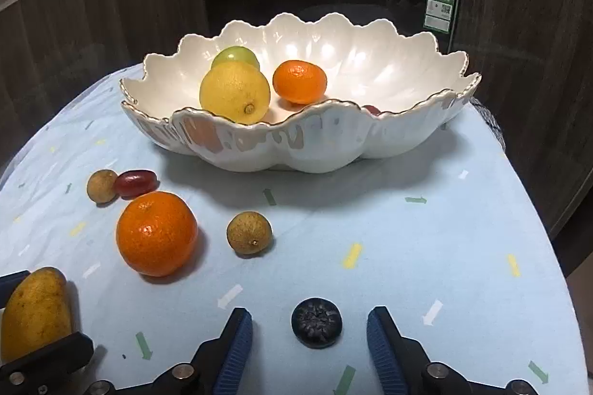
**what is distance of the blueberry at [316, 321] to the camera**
11.8 cm

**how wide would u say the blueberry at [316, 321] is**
2.1 cm

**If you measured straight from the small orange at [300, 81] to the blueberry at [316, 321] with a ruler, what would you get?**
18.7 cm

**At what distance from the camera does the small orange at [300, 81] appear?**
21.5 cm

